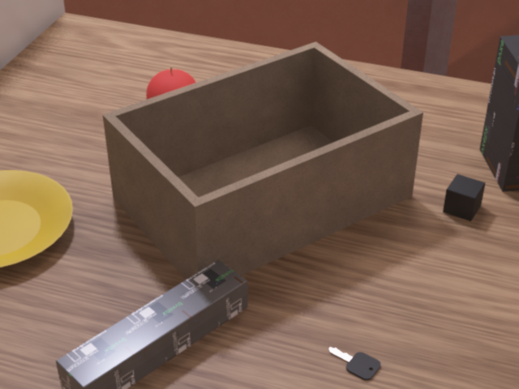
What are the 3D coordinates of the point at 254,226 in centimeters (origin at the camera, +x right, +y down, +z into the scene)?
(-0.6, 3.4, 95.4)

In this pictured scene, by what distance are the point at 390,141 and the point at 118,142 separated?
30.2 centimetres

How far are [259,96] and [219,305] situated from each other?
12.75 inches

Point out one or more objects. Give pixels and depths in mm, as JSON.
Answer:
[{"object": "cube", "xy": [464, 197], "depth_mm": 1042}]

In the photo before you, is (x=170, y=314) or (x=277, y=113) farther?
(x=277, y=113)

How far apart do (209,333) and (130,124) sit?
267 mm

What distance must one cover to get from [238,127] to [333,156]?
201 millimetres

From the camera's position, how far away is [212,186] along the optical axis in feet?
3.625

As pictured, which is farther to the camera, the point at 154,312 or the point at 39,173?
the point at 39,173

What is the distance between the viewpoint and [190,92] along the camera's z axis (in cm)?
106.1

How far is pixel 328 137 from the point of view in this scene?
118.5 cm

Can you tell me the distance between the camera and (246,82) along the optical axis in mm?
1103

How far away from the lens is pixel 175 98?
1.052 meters

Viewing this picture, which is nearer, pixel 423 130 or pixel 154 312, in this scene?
pixel 154 312

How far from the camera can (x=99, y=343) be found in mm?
855

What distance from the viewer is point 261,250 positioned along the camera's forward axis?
3.221 feet

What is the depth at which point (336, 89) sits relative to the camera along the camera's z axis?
1.130 metres

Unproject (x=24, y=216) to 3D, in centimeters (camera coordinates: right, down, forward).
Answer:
(-27.4, 2.6, 105.8)
